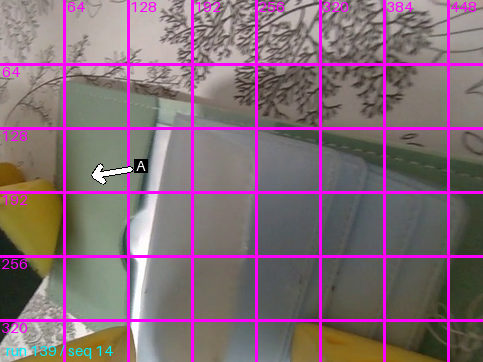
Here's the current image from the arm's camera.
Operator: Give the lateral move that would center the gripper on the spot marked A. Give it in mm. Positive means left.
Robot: +47
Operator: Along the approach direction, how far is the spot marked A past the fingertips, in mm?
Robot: 61
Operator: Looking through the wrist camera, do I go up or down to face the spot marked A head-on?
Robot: up
